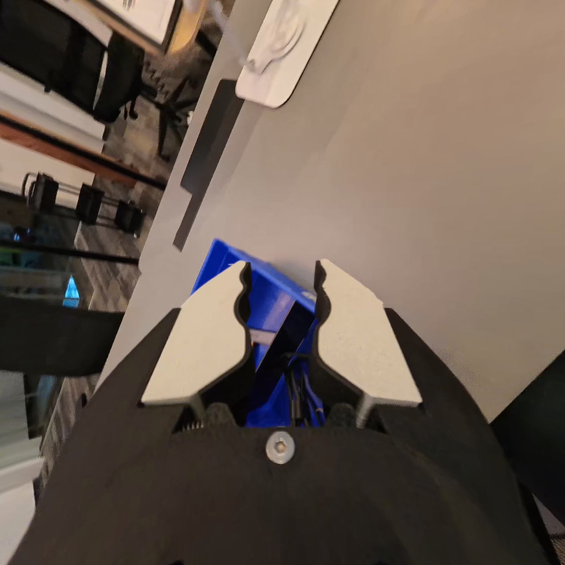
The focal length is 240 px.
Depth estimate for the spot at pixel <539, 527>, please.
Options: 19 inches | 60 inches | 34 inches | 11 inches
19 inches
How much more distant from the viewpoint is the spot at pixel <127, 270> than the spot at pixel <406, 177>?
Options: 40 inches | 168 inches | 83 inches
83 inches
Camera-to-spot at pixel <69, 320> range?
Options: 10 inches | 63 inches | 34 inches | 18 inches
34 inches
